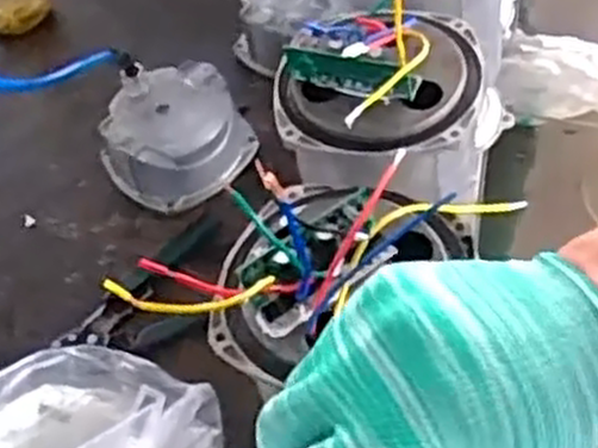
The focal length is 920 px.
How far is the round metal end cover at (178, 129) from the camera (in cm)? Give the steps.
Edges: (100, 138), (257, 138)
Physical span ≈ 14.5 cm
Apparent span = 257 - 100 = 157 px
Distance = focal length × physical span / apparent span = 920 × 14.5 / 157 = 85.0 cm
